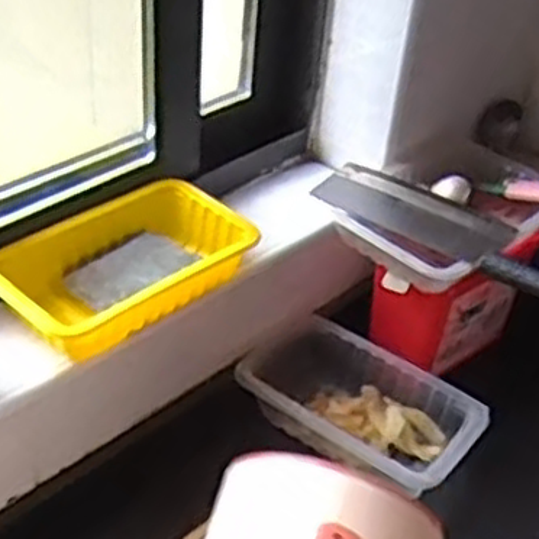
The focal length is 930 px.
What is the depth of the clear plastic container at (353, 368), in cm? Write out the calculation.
Opposite edges: (254, 351), (461, 461)
Real span ≈ 22.4 cm
Span in pixels = √((461 - 254)² + (461 - 351)²) = 234 px
Depth = focal length × real span / span in pixels = 930 × 22.4 / 234 = 89.0 cm
